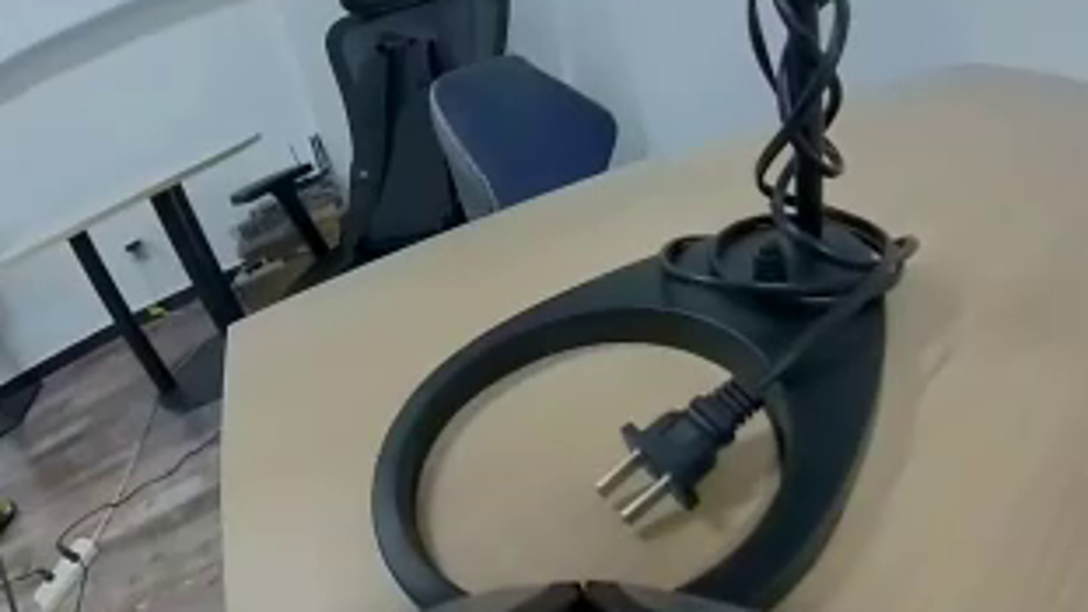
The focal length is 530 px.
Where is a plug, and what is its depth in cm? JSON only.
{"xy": [680, 445], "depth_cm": 14.1}
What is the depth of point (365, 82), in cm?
113.3
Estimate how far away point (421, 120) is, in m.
1.14
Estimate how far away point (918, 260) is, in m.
0.23
